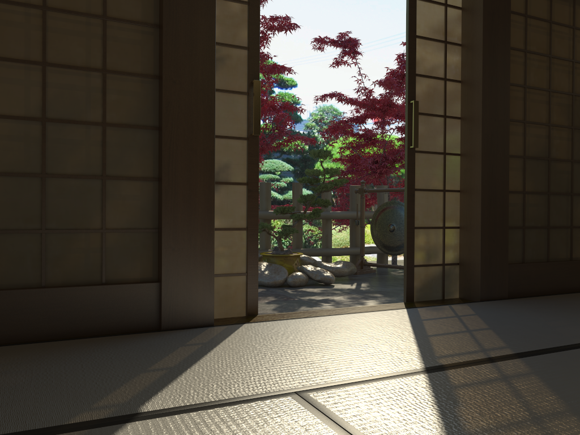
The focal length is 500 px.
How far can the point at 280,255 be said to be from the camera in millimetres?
4852

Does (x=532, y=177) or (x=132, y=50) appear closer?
(x=132, y=50)

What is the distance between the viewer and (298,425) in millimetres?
1322

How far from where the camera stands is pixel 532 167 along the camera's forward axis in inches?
142

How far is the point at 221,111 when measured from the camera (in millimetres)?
2721

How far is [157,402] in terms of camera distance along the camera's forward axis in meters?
1.47

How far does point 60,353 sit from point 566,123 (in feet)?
12.0

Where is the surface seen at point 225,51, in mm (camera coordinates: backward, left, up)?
(-2726, 352, 902)

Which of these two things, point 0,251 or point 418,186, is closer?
point 0,251

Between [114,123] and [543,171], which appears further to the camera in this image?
[543,171]

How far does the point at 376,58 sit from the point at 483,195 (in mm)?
7278

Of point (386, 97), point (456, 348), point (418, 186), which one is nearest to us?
point (456, 348)

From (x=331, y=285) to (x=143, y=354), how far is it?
2.91m

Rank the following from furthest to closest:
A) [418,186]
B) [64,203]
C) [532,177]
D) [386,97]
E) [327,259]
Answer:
[386,97] → [327,259] → [532,177] → [418,186] → [64,203]

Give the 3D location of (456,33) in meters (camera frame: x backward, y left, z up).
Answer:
(-3.43, -1.14, 1.25)

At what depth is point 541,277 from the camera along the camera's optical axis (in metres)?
3.58

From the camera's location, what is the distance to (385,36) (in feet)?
32.5

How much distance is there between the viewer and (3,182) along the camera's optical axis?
2.19 m

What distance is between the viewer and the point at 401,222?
529cm

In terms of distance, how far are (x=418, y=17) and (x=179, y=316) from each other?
95.0 inches

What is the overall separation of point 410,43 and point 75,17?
6.60 feet

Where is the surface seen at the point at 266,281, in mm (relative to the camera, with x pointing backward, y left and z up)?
(-4520, 212, -579)

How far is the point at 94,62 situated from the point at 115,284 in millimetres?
1041
